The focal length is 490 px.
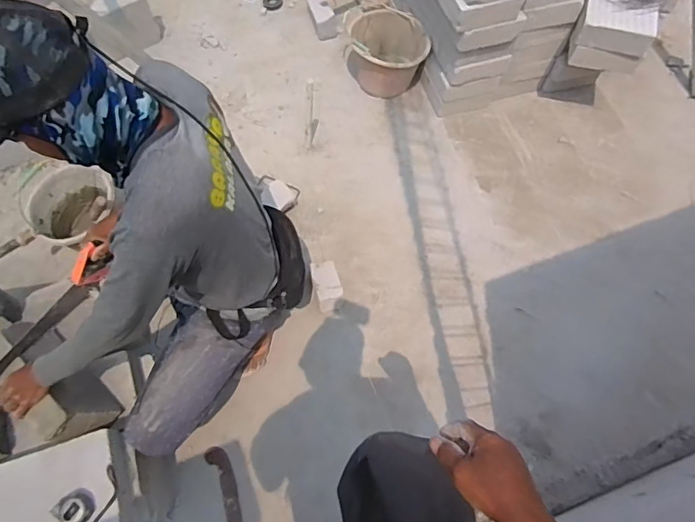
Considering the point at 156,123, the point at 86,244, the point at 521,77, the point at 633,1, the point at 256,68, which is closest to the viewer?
the point at 156,123

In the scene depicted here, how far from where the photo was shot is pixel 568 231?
165.2 cm

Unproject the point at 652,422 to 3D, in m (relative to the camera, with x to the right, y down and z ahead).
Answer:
(0.816, 0.434, 1.369)

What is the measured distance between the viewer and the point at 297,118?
189.1cm

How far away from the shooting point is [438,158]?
1.741m

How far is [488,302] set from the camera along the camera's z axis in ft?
4.993

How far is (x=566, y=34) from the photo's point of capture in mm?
1672

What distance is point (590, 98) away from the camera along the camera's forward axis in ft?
6.502

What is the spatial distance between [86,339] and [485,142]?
145.9 cm

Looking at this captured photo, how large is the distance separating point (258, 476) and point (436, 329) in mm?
653

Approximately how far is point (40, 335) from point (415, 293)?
1.020 meters

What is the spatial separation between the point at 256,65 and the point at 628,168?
1.436 m

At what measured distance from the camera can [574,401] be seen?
140.1 cm

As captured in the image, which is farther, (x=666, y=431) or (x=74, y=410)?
(x=666, y=431)

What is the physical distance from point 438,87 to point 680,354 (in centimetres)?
112.2

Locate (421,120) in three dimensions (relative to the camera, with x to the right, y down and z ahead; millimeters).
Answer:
(271, -521, 1825)

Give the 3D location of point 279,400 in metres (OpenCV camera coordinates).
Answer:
(-0.194, 0.397, 1.367)

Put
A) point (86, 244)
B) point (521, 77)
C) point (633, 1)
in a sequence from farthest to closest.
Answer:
point (521, 77)
point (633, 1)
point (86, 244)

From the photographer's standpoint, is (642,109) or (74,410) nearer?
(74,410)

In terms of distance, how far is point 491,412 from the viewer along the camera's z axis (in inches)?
54.08

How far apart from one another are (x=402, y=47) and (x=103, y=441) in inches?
65.43

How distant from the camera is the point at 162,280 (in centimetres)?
81.1

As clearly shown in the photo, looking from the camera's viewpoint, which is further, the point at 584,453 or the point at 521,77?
the point at 521,77
